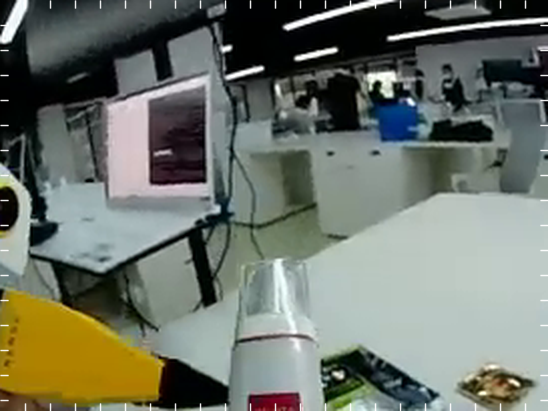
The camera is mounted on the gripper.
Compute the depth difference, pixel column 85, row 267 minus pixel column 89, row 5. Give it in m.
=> -0.137
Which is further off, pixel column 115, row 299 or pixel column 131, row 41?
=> pixel column 115, row 299
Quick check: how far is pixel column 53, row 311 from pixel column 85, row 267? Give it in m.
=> 0.491
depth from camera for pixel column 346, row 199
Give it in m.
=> 3.041
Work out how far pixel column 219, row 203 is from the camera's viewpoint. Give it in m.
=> 0.739
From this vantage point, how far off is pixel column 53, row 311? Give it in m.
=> 0.115
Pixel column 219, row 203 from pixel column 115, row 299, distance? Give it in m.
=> 1.847
